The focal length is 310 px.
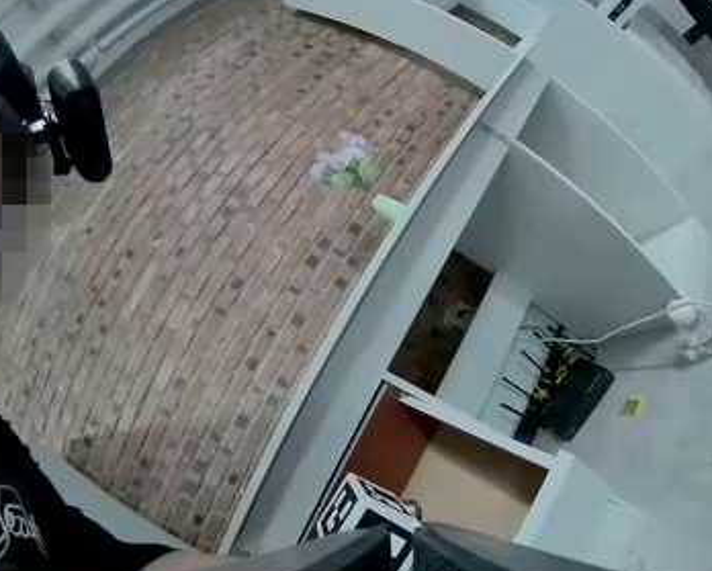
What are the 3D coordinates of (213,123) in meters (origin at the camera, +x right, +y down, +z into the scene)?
(-0.588, -0.684, 1.235)

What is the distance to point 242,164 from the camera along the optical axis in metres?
1.181

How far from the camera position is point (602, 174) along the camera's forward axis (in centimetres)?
76.8

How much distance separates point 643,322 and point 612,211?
386mm

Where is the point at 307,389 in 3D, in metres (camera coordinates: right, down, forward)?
(-0.060, 0.123, 0.357)

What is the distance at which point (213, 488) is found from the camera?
83.1 centimetres

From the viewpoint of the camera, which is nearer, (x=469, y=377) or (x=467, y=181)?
(x=467, y=181)

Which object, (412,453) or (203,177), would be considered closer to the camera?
(412,453)

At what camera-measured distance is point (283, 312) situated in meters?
1.028

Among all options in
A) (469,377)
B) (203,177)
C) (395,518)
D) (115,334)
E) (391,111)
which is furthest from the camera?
(391,111)

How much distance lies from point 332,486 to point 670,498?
711 millimetres

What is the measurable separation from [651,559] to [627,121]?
4.430 feet

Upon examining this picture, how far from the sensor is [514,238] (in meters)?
0.792

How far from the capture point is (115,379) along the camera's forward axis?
0.911 m

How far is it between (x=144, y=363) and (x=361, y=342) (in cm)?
90.9

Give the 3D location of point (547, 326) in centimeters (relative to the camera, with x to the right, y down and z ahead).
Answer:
(66.7, 11.8, 95.1)

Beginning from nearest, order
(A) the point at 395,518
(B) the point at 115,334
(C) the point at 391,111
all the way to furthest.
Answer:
(A) the point at 395,518 → (B) the point at 115,334 → (C) the point at 391,111

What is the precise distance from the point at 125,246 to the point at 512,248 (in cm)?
130.8

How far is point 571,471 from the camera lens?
15.8cm

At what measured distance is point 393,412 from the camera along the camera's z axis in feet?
1.426

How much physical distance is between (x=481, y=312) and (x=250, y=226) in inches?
33.01

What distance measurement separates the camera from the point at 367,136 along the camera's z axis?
1273 millimetres

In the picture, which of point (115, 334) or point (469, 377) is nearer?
point (469, 377)
